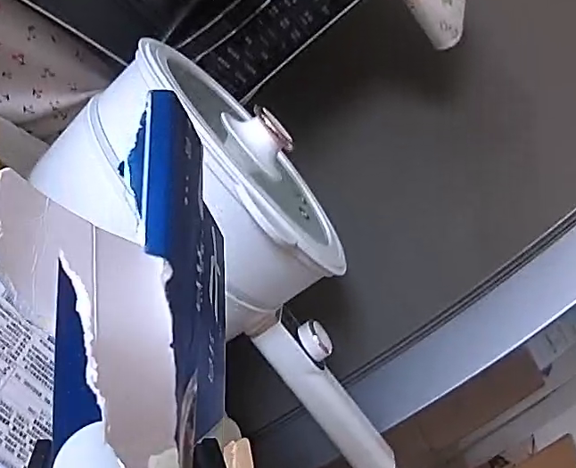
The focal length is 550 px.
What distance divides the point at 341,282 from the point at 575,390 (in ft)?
2.370

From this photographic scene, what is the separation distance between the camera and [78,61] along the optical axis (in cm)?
51.0

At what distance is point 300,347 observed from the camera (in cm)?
46.3

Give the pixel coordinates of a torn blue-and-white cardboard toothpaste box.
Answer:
[130,447]

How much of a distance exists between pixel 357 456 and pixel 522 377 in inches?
11.69

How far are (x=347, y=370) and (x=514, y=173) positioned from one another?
0.949ft

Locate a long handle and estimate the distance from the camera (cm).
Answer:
[333, 406], 47.7 cm

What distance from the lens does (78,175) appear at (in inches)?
14.03

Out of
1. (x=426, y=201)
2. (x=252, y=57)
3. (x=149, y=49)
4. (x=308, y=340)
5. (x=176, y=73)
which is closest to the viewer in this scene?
(x=149, y=49)

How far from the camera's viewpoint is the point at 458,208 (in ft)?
1.964

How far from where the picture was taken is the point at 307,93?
777 mm

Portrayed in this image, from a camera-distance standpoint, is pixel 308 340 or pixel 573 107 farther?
pixel 573 107

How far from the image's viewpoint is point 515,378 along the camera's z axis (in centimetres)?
64.1

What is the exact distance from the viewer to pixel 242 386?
0.649m

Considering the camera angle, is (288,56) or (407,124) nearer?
(288,56)

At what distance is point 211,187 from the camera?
33.3 cm

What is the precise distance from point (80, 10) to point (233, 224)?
0.265 m

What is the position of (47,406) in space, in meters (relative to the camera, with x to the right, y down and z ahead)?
(-0.120, 0.087, 0.248)

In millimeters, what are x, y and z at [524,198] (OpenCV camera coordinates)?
(261, -46, 561)
